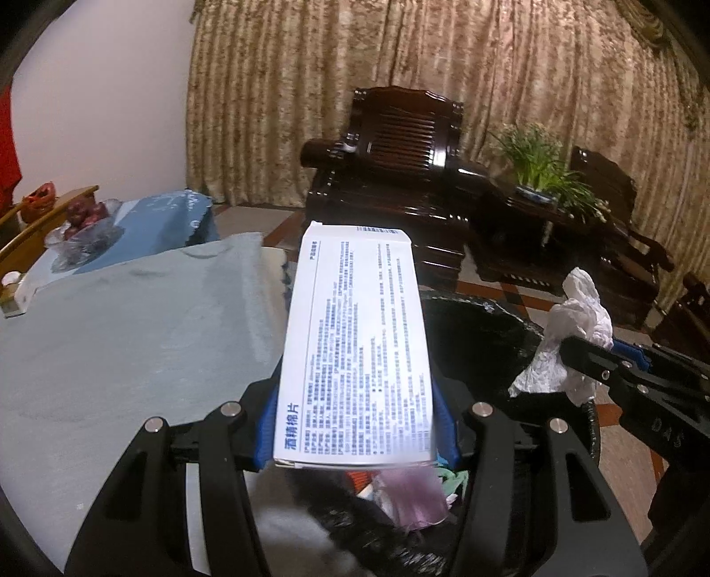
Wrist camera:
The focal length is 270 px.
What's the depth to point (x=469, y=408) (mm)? 74 mm
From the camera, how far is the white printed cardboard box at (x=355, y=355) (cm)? 9.7 cm
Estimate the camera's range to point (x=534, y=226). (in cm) 130.1 cm
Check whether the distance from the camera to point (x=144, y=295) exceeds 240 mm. yes
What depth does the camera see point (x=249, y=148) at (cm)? 187.7 cm
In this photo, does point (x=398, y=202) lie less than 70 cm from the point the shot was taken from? no
